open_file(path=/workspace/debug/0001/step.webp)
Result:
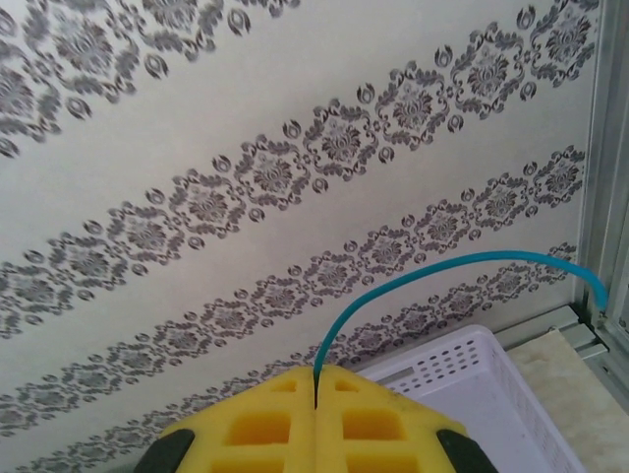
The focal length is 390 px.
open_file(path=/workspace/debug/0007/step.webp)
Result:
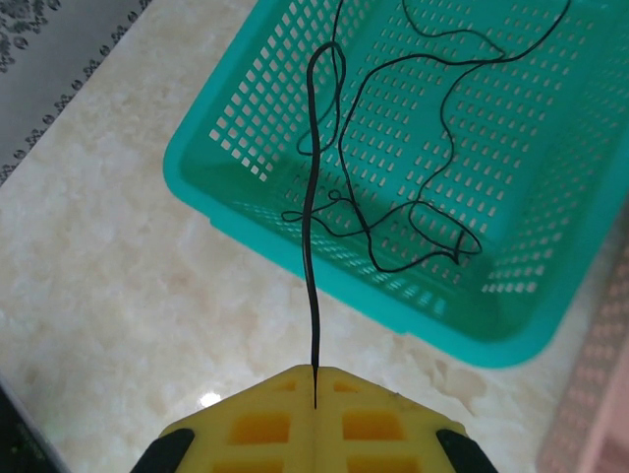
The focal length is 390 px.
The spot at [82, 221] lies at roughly 41.0 cm from the camera.
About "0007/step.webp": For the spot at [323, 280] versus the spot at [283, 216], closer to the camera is the spot at [323, 280].
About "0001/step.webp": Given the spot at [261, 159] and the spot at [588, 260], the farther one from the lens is the spot at [588, 260].
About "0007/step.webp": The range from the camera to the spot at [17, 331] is 39.6 cm.
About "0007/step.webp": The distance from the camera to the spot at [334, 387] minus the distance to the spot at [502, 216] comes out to -22.0 cm.
